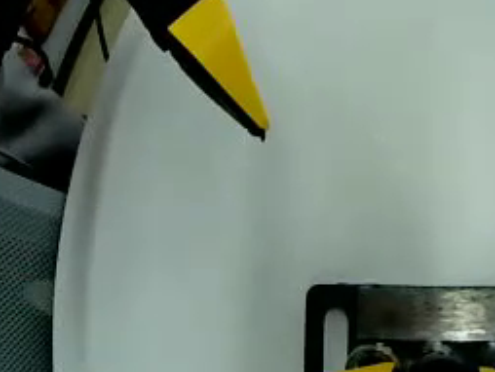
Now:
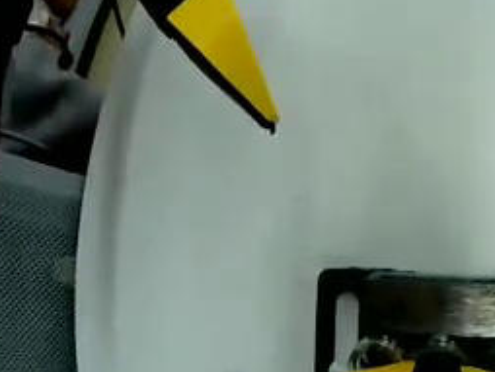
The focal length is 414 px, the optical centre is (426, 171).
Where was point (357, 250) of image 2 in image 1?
[343, 265]
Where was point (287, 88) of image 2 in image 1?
[272, 107]
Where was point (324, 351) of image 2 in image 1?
[313, 367]
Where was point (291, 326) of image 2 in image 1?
[276, 342]
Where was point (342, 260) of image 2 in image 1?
[329, 275]
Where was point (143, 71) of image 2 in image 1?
[123, 90]
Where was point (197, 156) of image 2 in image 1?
[181, 173]
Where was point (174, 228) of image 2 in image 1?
[156, 245]
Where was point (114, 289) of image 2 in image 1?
[92, 306]
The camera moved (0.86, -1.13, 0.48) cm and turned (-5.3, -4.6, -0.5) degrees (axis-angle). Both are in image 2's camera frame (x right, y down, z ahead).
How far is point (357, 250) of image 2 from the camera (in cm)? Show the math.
In image 1: (343, 265)
Lens distortion: small
With the camera's turn undone = (343, 265) rotated by (5.3, 4.6, 0.5) degrees = (378, 224)
Parallax in y = 224 - 250 = -26 px
Pixels from centre = 224 - 171 = 53 px
Depth = (focal length × move down - pixels from centre × move ahead) / parallax = (414 × (-1.13) - 53 × 0.48) / (-26) = (-467.82 - 25.44) / (-26) = -493.26 / (-26) = 19.0 cm
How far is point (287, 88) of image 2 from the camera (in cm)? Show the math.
In image 1: (272, 107)
Lens distortion: too large to triangulate
Estimated depth ≈ 21.9 cm
